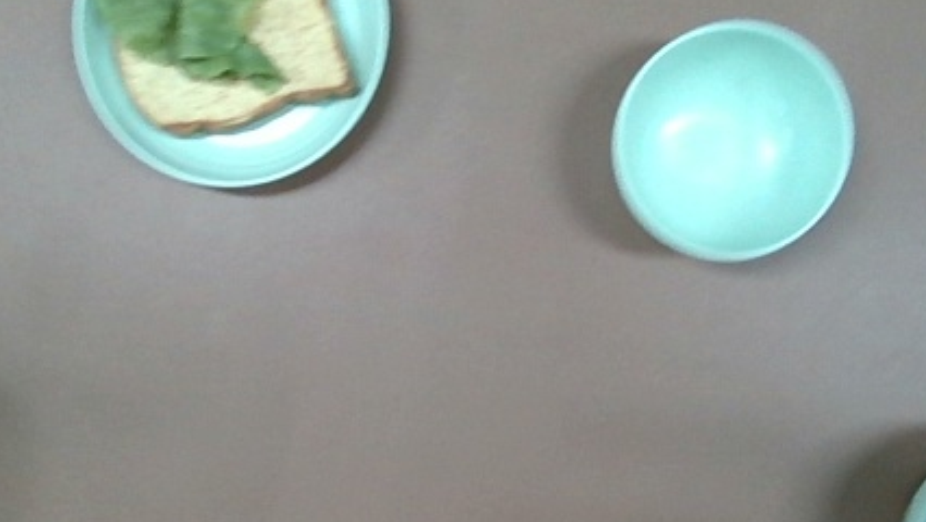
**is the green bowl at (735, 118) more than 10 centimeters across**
yes

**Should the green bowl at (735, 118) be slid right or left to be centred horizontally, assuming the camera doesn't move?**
left

